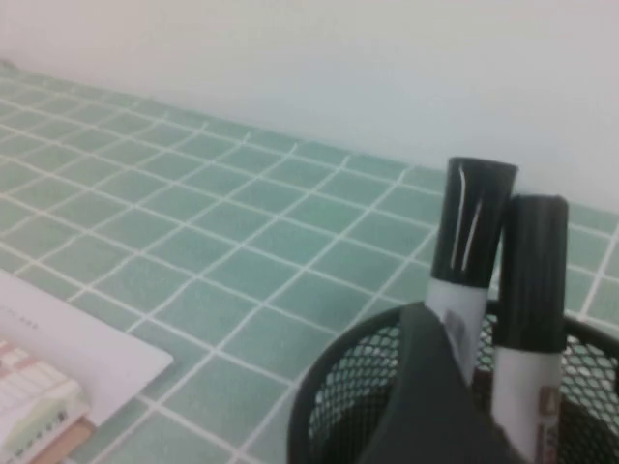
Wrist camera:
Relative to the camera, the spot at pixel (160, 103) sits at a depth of 60.6 cm.
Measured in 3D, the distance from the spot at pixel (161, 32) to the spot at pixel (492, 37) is 30.8 cm.
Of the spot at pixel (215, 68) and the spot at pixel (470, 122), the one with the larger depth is the spot at pixel (215, 68).
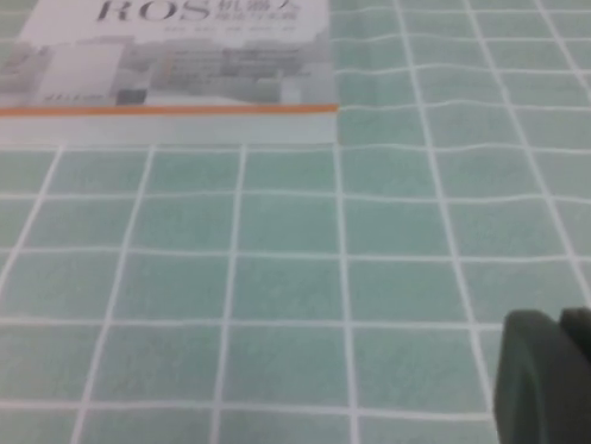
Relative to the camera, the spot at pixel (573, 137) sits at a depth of 37.8 cm.
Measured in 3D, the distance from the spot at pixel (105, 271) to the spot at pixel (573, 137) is 24.4 cm.
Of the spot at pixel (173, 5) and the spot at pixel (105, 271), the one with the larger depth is the spot at pixel (173, 5).
